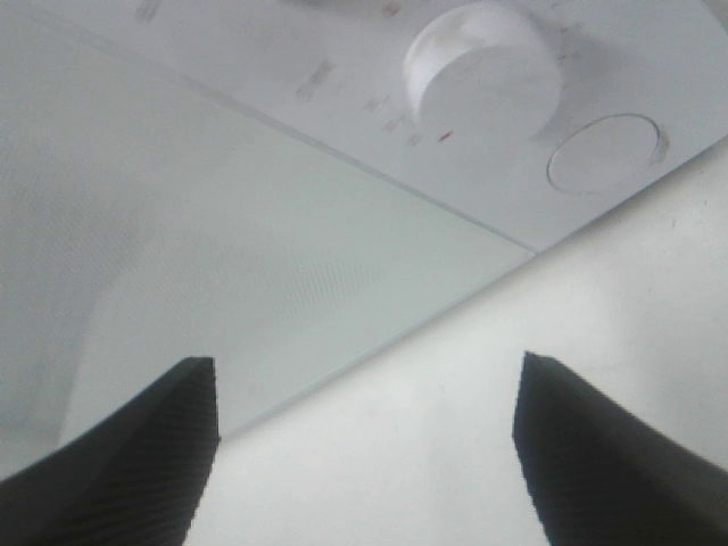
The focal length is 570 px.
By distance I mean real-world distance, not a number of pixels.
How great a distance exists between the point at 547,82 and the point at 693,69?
55mm

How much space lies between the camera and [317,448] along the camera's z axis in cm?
33.1

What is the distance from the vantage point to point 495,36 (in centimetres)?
14.0

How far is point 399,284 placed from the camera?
8.98 inches

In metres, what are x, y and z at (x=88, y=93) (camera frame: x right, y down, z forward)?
(-0.067, -0.038, 0.138)

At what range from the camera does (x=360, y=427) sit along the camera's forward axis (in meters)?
0.31

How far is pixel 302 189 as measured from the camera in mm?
175

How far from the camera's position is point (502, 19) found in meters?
0.14

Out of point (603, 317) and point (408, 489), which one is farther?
point (408, 489)

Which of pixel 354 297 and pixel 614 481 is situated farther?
pixel 354 297

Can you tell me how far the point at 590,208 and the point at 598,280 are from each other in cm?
3.5

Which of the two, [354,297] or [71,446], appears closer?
[71,446]

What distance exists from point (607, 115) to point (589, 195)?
3.6 cm

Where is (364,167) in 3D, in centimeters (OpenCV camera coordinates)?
(0.0, -2.5, 17.1)

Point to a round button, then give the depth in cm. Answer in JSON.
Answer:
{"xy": [603, 151], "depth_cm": 18.2}

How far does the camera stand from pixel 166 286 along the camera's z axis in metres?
0.21

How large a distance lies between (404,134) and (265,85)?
0.04m

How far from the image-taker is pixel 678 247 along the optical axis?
0.668 ft
